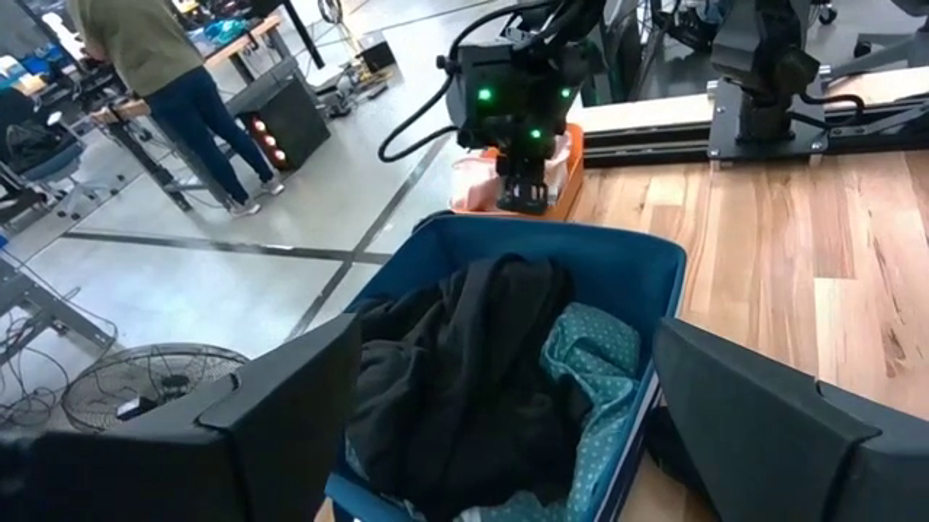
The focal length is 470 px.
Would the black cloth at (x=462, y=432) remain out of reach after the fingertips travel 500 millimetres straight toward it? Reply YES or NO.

NO

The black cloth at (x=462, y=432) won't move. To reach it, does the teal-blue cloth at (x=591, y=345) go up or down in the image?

down

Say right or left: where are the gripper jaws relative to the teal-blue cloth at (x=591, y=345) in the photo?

left

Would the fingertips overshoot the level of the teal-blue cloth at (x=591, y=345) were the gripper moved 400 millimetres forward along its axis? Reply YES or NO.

YES

